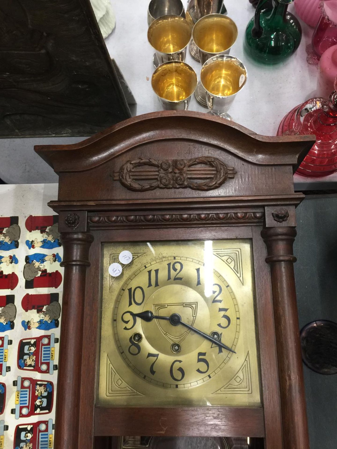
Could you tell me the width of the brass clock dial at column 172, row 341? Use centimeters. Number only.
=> 19.6
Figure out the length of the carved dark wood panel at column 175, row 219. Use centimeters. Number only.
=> 22.2
